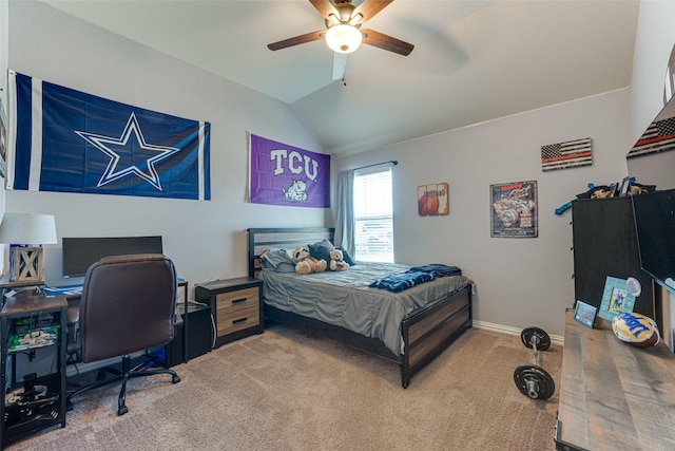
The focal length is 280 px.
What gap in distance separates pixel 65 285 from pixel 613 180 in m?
4.94

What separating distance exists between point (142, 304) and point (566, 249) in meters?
3.75

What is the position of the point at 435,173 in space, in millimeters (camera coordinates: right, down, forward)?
(1293, -685, 3744)

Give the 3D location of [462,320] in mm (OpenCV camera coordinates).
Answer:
(1387, 1053, 3135)

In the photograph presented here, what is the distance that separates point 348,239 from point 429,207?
55.8 inches

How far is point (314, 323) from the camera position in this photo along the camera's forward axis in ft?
9.27

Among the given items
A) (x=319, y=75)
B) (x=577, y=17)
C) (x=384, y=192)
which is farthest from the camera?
(x=384, y=192)

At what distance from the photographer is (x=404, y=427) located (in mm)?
1709

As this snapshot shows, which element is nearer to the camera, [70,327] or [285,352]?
[70,327]

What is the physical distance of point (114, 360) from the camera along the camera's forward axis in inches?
102

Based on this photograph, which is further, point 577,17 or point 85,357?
point 577,17

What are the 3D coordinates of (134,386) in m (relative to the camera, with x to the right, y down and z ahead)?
(-1.59, 1.25, 2.21)

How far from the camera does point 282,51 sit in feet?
9.57

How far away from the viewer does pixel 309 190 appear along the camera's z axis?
4.53 meters

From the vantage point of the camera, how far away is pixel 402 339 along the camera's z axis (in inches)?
83.6

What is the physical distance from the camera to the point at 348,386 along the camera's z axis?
2.17m

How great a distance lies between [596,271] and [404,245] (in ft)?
7.10

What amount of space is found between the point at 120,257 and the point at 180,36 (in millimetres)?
2193

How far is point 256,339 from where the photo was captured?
122 inches

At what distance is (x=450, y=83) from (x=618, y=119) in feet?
5.09

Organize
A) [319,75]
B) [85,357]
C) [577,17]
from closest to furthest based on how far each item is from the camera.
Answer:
[85,357] < [577,17] < [319,75]

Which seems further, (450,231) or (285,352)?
(450,231)

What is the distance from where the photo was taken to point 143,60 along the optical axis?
2816mm
